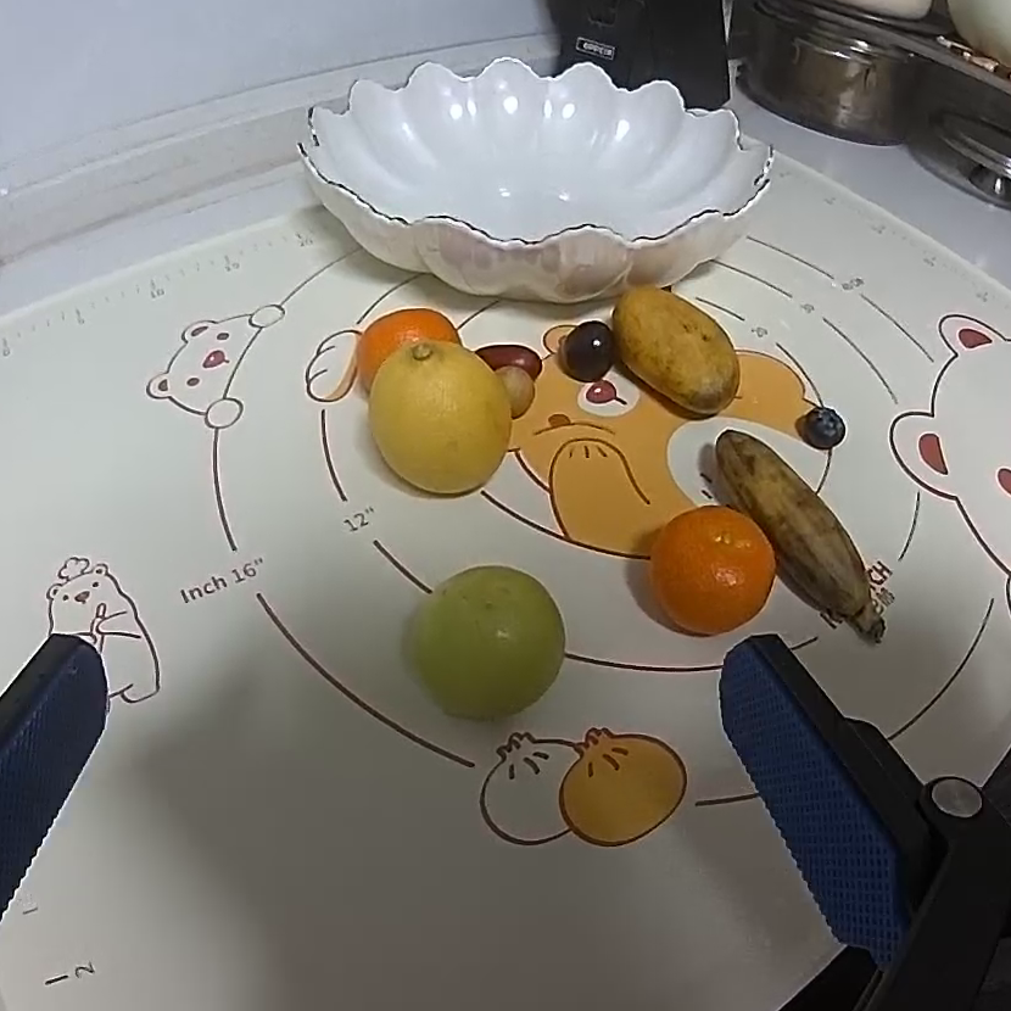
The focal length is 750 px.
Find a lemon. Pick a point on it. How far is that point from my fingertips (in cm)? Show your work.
Where the fingertips would meet: pixel (411, 622), depth ~ 13.1 cm
Lemon: pixel (437, 419), depth ~ 26.8 cm
Ahead = object depth - fingertip depth = 26.8 - 13.1 = 13.7 cm
Right of the fingertips ~ 0.9 cm
Down from the fingertips ~ -3.7 cm
Total distance = sqrt(ahead**2 + right**2 + down**2) = sqrt(13.7**2 + 0.9**2 + (-3.7)**2) = 14.2 cm
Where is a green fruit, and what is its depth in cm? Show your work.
Position in the image: (490, 640)
Opposite edges: (422, 689), (552, 597)
Size in the image = sqrt((552 - 422)**2 + (689 - 597)**2) = 159 px
Real size ~ 4.9 cm
Distance = focal length * real size / size in the image = 750 * 4.9 / 159 = 23.1 cm
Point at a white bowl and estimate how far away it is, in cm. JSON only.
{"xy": [530, 171], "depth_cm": 50.8}
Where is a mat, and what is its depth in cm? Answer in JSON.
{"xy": [299, 877], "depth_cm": 19.4}
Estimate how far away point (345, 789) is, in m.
0.216
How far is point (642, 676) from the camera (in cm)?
24.0
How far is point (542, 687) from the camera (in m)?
0.221
